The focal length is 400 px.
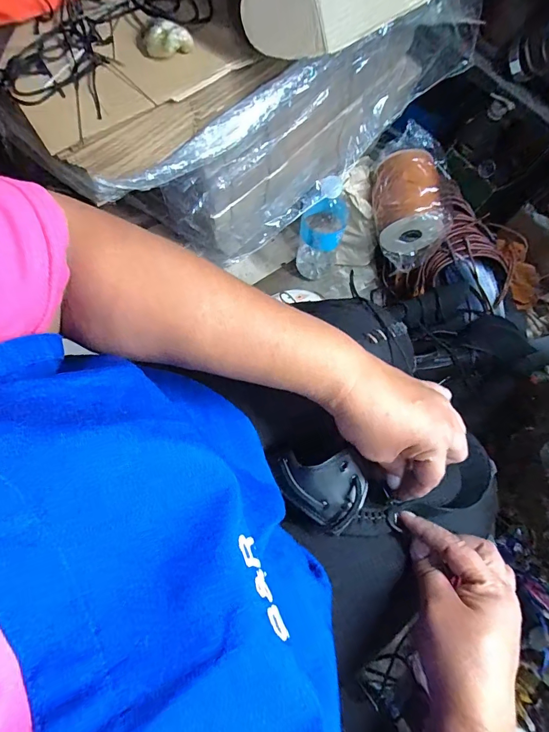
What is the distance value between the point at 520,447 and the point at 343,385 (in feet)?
1.23

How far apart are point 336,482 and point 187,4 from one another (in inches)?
17.79

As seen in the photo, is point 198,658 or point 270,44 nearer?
point 198,658

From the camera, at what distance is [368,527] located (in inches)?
12.41

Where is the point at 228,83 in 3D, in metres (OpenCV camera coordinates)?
(-0.044, -0.272, 0.382)

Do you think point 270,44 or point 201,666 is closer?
point 201,666

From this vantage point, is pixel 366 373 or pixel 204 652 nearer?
pixel 204 652

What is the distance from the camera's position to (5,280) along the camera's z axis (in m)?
0.19

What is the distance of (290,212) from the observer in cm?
57.5

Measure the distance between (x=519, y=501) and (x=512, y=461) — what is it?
0.05 metres

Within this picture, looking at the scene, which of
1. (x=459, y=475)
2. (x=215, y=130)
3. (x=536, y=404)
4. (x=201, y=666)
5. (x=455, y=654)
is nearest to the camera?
(x=201, y=666)

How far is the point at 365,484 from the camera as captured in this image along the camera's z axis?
1.049 ft

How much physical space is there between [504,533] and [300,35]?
2.389 feet

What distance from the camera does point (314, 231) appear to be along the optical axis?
2.140 ft

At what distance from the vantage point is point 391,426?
0.27 m

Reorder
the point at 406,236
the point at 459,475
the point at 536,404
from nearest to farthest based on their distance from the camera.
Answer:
the point at 459,475 → the point at 536,404 → the point at 406,236

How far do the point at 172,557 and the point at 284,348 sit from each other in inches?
5.32

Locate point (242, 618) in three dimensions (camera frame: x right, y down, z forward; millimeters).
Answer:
(-12, 93, 147)

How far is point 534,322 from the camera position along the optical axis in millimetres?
811

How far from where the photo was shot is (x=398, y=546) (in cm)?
31.3

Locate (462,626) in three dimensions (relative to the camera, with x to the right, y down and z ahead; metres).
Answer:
(0.120, 0.166, 0.253)

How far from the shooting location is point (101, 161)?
366 mm

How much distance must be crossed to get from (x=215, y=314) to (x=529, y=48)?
673 millimetres
